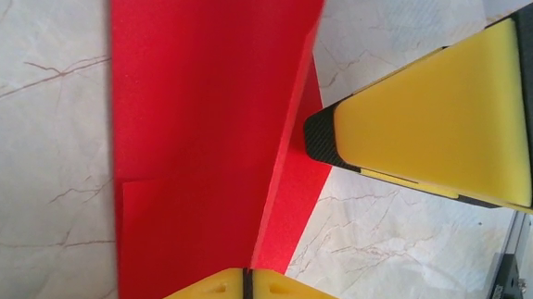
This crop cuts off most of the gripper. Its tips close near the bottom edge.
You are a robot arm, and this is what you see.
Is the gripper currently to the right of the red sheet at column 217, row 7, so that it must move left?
Yes.
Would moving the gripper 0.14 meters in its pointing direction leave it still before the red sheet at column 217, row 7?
No.
